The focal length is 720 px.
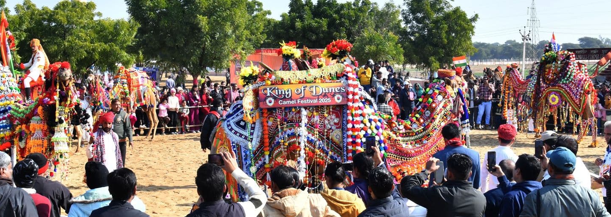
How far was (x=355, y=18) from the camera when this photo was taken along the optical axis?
38061 millimetres

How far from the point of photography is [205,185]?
434 centimetres

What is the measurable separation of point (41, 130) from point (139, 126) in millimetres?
10560

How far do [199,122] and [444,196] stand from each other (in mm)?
16653

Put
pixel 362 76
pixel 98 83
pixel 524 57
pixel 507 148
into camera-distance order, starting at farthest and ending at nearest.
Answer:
pixel 524 57 → pixel 98 83 → pixel 362 76 → pixel 507 148

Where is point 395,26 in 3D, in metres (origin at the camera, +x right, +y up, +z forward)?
(5.00, 4.52, 39.77)

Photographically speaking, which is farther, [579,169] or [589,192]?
[579,169]

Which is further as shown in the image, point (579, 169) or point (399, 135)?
point (399, 135)

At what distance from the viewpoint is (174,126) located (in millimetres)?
20306

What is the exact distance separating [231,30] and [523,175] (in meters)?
23.0

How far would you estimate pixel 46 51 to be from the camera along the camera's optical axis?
27.9 m

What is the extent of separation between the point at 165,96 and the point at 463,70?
343 inches

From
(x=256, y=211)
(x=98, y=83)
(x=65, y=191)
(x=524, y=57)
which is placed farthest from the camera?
(x=524, y=57)

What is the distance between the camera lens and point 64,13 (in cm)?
2739

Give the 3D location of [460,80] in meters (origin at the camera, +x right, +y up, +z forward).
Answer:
(2.39, 0.43, 10.99)

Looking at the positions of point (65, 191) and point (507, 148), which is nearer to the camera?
point (65, 191)

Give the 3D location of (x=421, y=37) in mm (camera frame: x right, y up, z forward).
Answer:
(6118, 3735, 37749)

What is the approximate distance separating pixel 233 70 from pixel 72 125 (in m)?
22.6

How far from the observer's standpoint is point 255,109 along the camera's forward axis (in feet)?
25.7

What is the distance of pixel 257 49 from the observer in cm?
3725

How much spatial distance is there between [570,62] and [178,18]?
1506cm

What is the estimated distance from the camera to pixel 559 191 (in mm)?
4653

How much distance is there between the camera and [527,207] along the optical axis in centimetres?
468
